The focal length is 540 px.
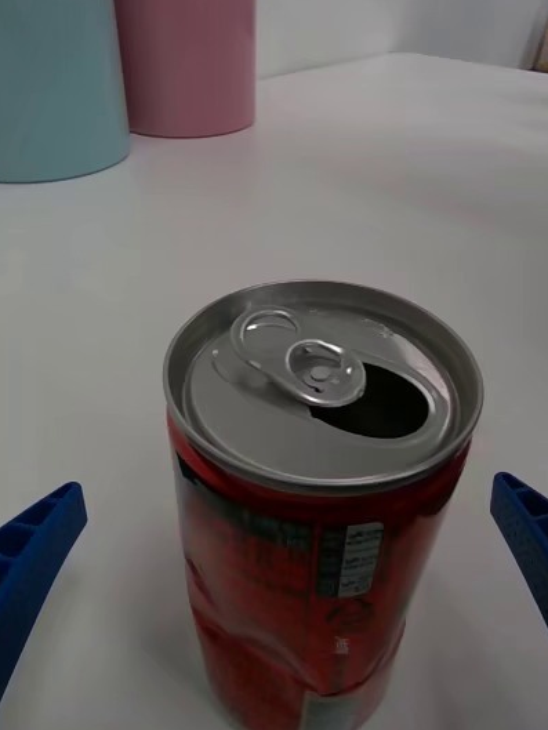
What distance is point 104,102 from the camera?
0.43 meters

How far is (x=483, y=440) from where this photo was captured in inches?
8.44

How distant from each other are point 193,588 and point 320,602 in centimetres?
3.6

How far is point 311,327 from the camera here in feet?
0.34

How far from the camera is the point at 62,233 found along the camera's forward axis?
361 mm

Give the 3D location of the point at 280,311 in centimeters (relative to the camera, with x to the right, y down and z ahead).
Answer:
(0.1, -1.0, 10.4)

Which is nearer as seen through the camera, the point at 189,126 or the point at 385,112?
the point at 189,126

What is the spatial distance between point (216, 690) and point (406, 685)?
0.05 metres

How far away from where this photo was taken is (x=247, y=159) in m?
0.48

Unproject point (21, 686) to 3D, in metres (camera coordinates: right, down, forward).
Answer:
(-0.066, 0.083, 0.146)

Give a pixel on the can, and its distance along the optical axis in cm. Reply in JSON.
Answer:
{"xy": [315, 505], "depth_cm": 7.6}

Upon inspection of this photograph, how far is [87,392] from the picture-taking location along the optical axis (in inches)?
9.23

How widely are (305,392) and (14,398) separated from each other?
0.604ft

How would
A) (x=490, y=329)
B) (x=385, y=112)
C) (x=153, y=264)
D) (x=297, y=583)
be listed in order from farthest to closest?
(x=385, y=112) → (x=153, y=264) → (x=490, y=329) → (x=297, y=583)

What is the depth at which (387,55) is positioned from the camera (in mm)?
921

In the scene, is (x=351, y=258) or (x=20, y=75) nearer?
(x=351, y=258)

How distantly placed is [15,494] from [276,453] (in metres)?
0.15

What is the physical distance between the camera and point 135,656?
0.496ft
